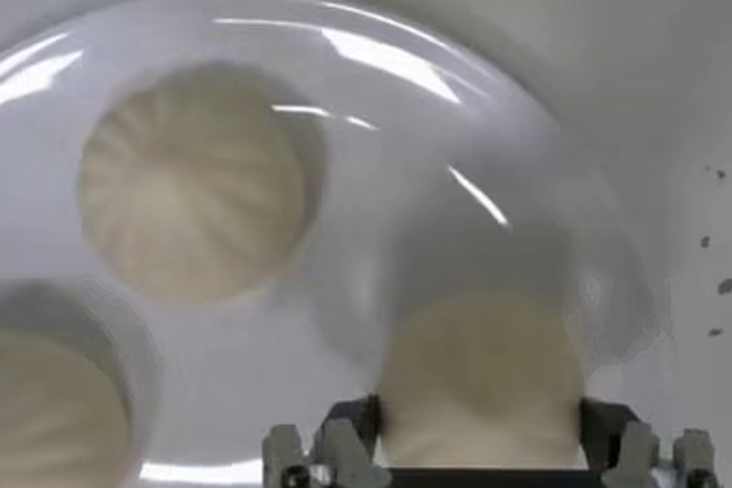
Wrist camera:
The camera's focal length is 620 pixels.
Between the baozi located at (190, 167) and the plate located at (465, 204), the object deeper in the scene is the plate.
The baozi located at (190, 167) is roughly 3.0 in across.
